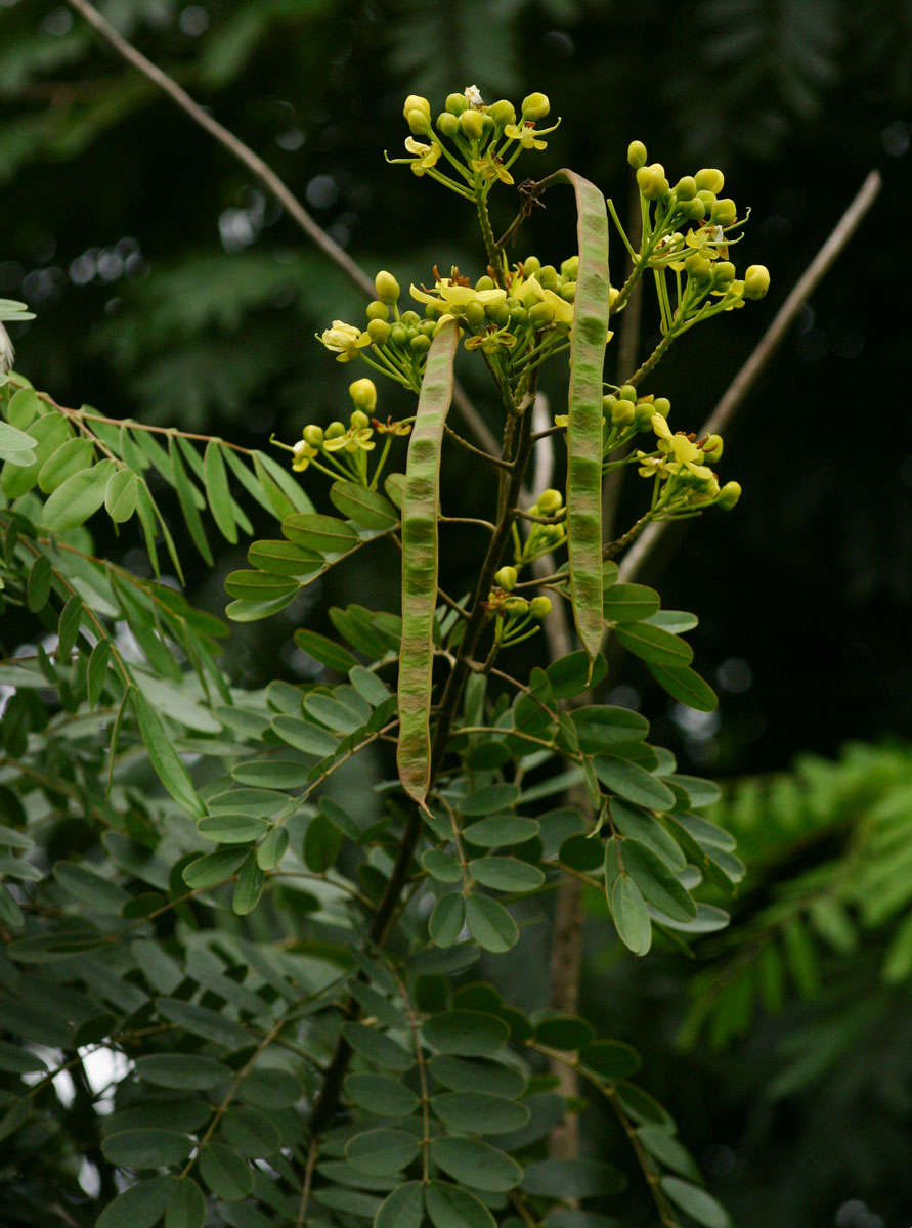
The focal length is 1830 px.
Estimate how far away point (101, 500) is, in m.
0.659
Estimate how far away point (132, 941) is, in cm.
75.1
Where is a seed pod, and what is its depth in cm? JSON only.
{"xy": [423, 564], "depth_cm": 56.9}
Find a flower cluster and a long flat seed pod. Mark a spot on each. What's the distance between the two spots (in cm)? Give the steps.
Flower cluster: pixel (687, 245), depth ≈ 60.8 cm
Long flat seed pod: pixel (587, 415), depth ≈ 56.4 cm
Gap in the image plane ≈ 7.2 cm
Depth gap = 60.8 - 56.4 = 4.4 cm
Distance = sqrt(gap in the image plane^2 + depth gap^2) = sqrt(7.2^2 + 4.4^2) = 8.4 cm
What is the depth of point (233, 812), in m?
0.648
